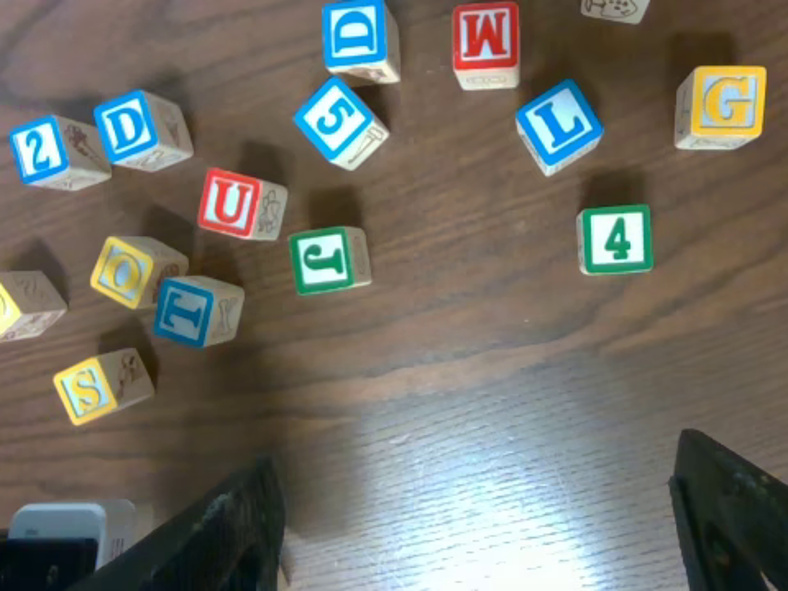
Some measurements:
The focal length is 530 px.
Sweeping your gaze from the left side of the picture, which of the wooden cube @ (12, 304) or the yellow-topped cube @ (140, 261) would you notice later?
the yellow-topped cube
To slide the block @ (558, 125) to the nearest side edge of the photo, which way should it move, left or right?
right
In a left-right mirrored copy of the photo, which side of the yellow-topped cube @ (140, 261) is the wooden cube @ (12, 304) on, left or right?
right
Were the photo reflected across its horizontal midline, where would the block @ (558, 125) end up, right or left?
right
